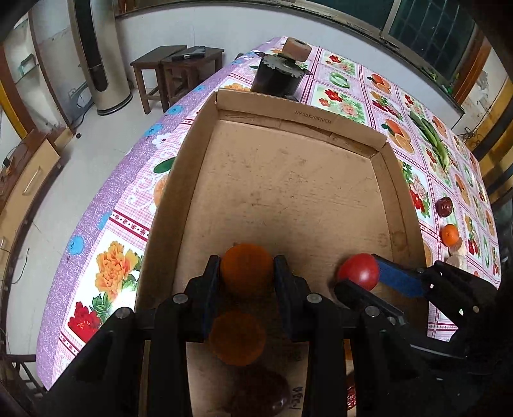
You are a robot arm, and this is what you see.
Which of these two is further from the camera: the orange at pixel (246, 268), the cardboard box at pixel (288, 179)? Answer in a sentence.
Between the orange at pixel (246, 268) and the cardboard box at pixel (288, 179), the one lying at greater depth is the cardboard box.
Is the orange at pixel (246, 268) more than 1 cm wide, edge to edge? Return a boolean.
True
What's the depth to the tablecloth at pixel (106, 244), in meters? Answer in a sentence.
In camera coordinates, the tablecloth at pixel (106, 244) has a depth of 0.125 m.
